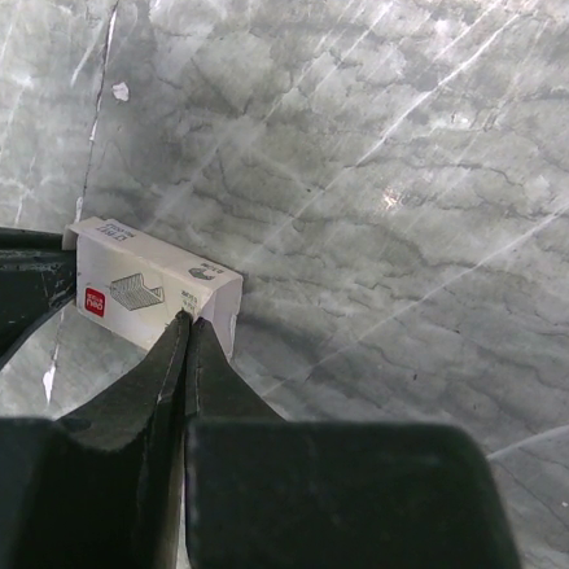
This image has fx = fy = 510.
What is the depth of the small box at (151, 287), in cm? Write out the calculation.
True size ≈ 3.3 cm
Opposite edges: (129, 340), (169, 246)
Apparent size = √((169 − 129)² + (340 − 246)²) = 102 px
Depth = focal length × true size ÷ apparent size = 510 × 3.3 ÷ 102 = 16.5 cm
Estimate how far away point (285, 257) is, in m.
0.14
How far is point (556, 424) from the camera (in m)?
0.11
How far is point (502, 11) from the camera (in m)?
0.09
